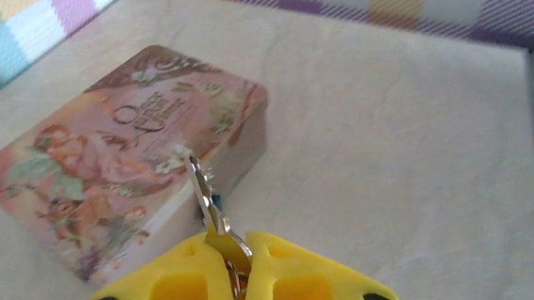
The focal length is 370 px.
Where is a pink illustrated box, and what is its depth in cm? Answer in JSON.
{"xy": [94, 181], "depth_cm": 31.8}
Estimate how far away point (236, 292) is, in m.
0.07
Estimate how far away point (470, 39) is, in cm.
63.5
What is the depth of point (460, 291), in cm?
31.4
